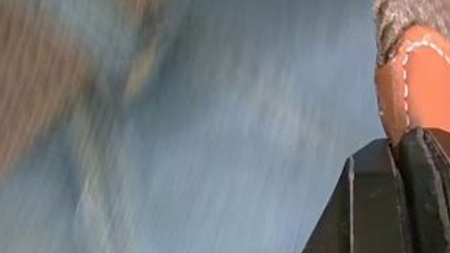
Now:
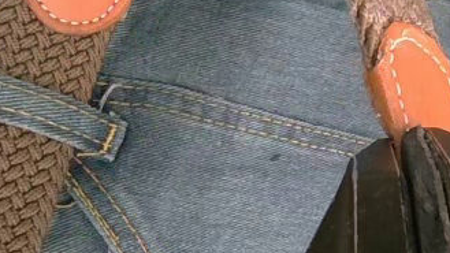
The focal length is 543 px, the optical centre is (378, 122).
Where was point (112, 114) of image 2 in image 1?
[153, 52]
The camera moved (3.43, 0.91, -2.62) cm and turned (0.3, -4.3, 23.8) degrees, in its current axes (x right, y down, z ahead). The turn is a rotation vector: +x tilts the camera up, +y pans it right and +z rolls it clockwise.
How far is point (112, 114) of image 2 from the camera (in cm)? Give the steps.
In image 1: (153, 52)
Lens distortion: small
Corrected for the turn = (153, 52) rotated by (-0.3, 4.3, -23.8) degrees = (190, 143)
Shift in x = 190 − 112 = 78 px
Pixels from centre = 190 − 378 = -188 px
Depth = (focal length × move right − pixels from centre × move ahead) / shift = (543 × 3.43 − (-188) × (-2.62)) / 78 = (1862.49 − 492.56) / 78 = 1369.93 / 78 = 17.6 cm
